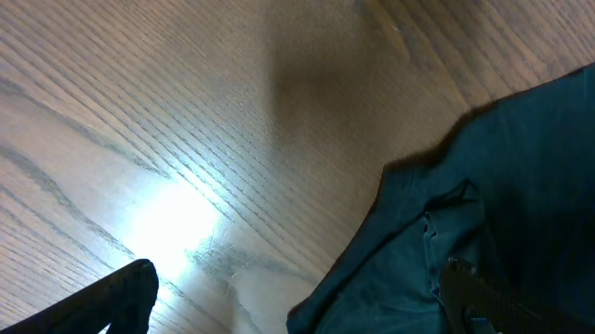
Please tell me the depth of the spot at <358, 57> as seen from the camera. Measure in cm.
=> The image puts the spot at <358, 57> at a depth of 22.2 cm.
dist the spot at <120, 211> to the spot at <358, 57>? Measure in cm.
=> The spot at <358, 57> lies at a distance from the spot at <120, 211> of about 21.2 cm.
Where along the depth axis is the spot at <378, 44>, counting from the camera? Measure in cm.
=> The spot at <378, 44> lies at roughly 22.1 cm from the camera.
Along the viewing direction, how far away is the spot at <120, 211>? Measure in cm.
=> The distance between the lens and the spot at <120, 211> is 22.6 cm.
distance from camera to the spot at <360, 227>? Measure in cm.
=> The spot at <360, 227> is at a depth of 24.8 cm.
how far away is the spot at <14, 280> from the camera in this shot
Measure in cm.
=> In camera coordinates, the spot at <14, 280> has a depth of 22.7 cm.
